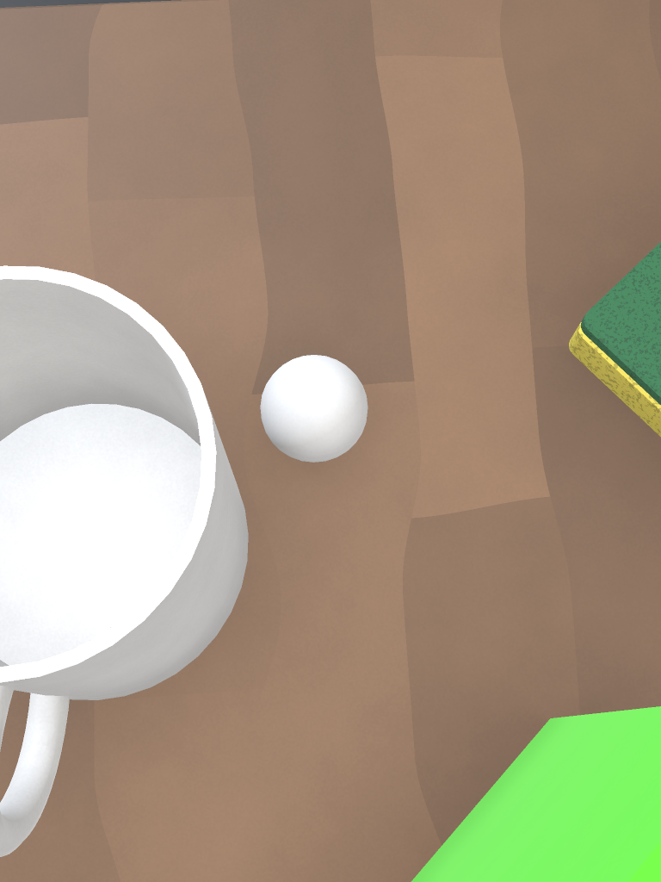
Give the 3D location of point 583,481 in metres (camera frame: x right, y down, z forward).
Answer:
(0.073, 0.012, 0.340)

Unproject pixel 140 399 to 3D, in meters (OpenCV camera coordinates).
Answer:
(-0.053, -0.012, 0.327)

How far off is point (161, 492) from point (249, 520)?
2.6 cm

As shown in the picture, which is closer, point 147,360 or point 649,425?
point 147,360

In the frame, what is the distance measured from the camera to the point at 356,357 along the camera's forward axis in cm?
34.9

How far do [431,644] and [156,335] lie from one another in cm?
13.0

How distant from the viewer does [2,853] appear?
0.846ft

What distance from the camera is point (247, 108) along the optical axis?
1.210ft

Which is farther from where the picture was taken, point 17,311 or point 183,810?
point 183,810

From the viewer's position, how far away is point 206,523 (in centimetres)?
23.7

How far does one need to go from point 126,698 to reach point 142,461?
66 mm

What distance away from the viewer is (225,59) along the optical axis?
37.3cm

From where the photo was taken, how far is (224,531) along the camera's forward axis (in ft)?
0.878

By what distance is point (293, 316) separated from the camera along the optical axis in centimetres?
35.2

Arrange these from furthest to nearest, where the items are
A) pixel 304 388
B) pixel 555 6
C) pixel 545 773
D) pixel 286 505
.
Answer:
pixel 555 6 > pixel 286 505 > pixel 304 388 > pixel 545 773

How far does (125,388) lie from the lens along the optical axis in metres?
0.321

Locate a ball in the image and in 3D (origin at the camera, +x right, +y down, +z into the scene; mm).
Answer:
(314,408), at (-4, -9, 314)

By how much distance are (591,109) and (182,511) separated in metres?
0.178
